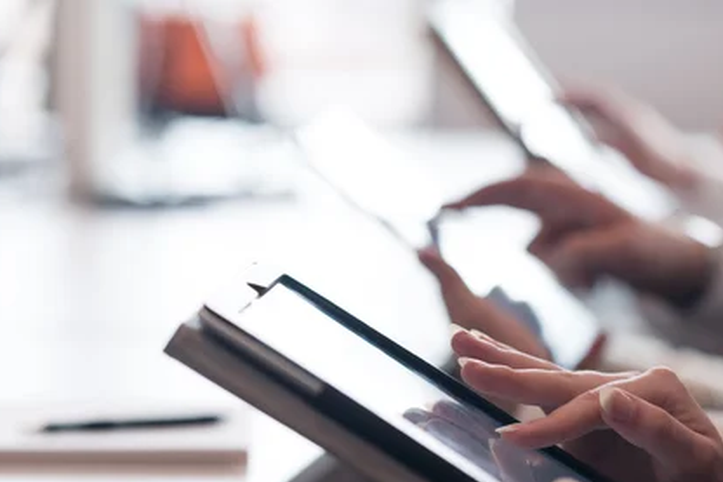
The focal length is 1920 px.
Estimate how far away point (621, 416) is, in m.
0.962
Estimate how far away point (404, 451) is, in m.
0.890
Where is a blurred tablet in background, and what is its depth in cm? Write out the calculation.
Location: (449, 232)
Edges: (310, 124), (598, 343)
Size in pixels = √((598 - 310)² + (343 - 124)²) = 362 px
Real size ≈ 25.3 cm
Depth = focal length · real size / size in pixels = 1920 · 25.3 / 362 = 134.2 cm
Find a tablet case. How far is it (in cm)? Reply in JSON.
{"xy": [367, 460], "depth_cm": 89.3}
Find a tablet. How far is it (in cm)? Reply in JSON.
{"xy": [414, 428], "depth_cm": 90.9}
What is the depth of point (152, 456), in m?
1.162
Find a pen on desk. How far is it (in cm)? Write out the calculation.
Location: (131, 423)
Edges: (40, 428), (221, 420)
Size in pixels = √((221 - 40)² + (428 - 420)²) = 181 px
Real size ≈ 11.3 cm
Depth = focal length · real size / size in pixels = 1920 · 11.3 / 181 = 119.9 cm
